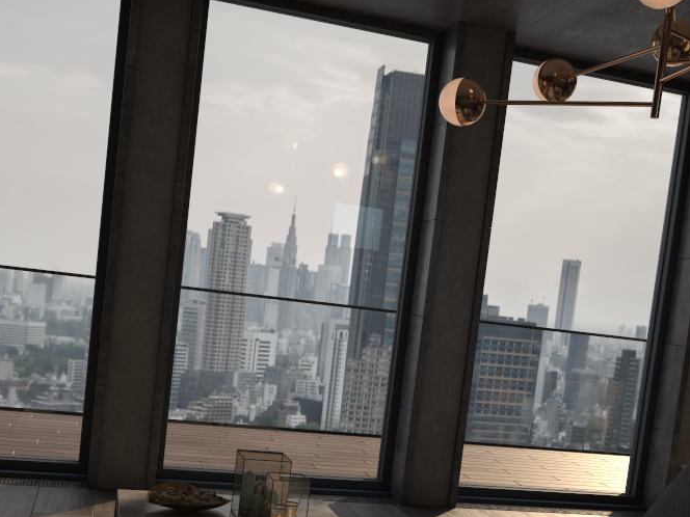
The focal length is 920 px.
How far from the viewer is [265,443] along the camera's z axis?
5.75 metres

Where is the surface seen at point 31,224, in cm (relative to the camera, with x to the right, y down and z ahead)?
(-181, -19, 543)

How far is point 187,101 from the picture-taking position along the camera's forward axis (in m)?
5.37

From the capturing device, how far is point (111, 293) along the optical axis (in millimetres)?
5246

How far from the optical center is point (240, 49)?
5.75m

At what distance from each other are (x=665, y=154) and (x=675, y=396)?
168 centimetres

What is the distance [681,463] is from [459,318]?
1956mm

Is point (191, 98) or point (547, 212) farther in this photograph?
point (547, 212)

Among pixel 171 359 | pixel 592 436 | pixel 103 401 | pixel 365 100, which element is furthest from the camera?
pixel 592 436

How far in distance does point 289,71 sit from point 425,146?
0.97 metres

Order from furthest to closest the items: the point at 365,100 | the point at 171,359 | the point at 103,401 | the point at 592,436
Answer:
the point at 592,436 → the point at 365,100 → the point at 171,359 → the point at 103,401

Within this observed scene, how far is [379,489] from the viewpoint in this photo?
589cm

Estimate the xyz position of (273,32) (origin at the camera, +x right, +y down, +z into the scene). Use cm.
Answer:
(-43, -136, 581)

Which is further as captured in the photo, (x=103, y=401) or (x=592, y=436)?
(x=592, y=436)

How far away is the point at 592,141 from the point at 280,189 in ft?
7.16

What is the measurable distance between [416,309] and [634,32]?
6.85 feet

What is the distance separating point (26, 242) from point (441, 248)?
2.47 metres

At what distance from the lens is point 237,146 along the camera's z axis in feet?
18.8

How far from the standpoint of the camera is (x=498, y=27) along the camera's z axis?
5823 millimetres

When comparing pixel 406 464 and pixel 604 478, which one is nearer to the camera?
pixel 406 464

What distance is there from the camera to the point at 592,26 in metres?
5.58

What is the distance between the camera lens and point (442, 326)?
227 inches

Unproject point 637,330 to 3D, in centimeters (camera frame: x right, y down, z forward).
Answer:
(206, 51, 643)
